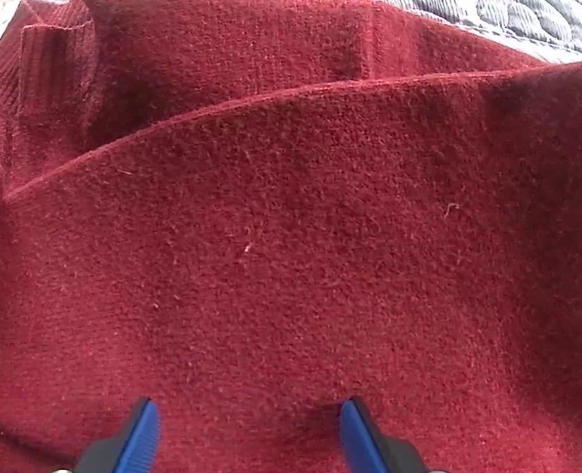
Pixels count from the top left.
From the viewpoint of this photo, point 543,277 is 114 millimeters away.
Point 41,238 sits 147 millimeters from the camera.
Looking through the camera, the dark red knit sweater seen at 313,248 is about 127 millimeters away.
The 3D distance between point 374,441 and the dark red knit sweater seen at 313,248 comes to 63 millimeters.
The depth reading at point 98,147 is 157 millimeters.
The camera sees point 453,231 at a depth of 120 millimeters.
